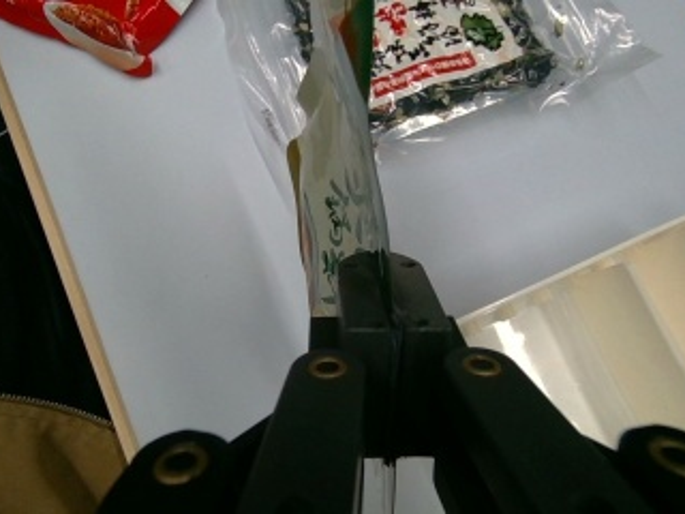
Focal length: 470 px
Q: Please estimate how far the spot at column 131, row 215 lies from the spot at column 236, row 144. In cm, please. A rough figure will do. Reply in plain English.
A: About 8 cm, straight-line.
Q: When you look at this picture and think about how far things are from the camera, which would you say is nearer, the spot at column 13, row 161 or the spot at column 546, row 213? Reply in plain English.
A: The nearer one is the spot at column 546, row 213.
Q: how far away is the spot at column 236, row 144 from the camera in this shot
In cm, please. A rough figure will do. Reply in plain English.
A: The spot at column 236, row 144 sits about 32 cm away.
Q: Find the depth of the spot at column 354, row 382. In cm, please. A rough figure will do. Reply in plain English.
A: Approximately 7 cm.
Q: Range to the spot at column 570, row 210, in cm? A rough figure will do. Reply in plain English.
A: Roughly 33 cm from the viewpoint.
